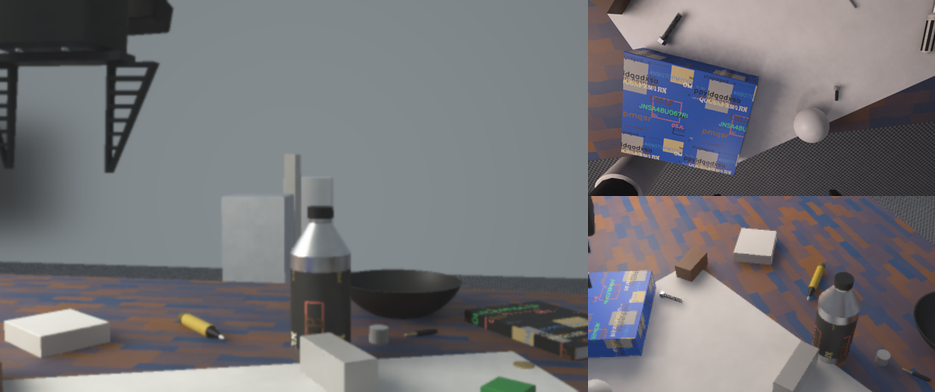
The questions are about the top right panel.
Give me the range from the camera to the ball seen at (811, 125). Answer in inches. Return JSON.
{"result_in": 12.2}

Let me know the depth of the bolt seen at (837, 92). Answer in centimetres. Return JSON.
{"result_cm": 34.0}

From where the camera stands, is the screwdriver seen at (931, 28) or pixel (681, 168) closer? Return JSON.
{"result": "screwdriver seen at (931, 28)"}

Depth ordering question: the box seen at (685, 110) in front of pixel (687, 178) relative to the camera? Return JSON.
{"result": true}

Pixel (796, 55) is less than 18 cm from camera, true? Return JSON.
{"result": false}

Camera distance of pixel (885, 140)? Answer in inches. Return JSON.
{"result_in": 45.5}

